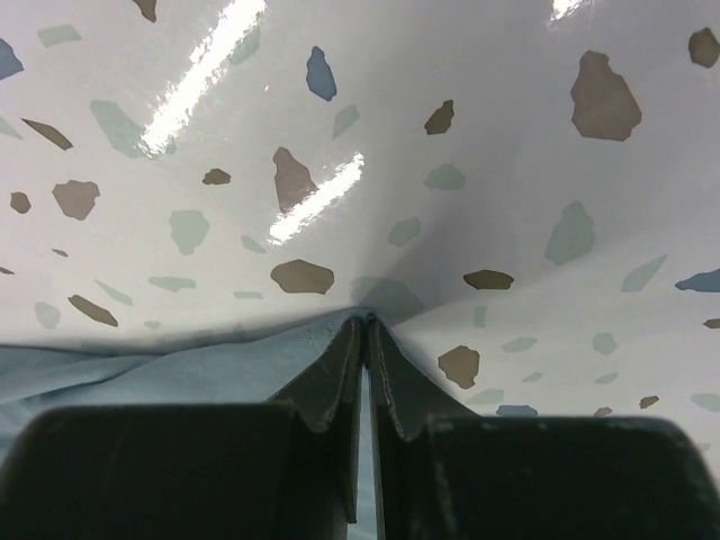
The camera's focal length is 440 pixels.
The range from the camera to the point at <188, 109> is 107 mm.
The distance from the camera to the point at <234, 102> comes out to 104 mm.
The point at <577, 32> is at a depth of 82 mm.
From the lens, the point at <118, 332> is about 186 mm away.
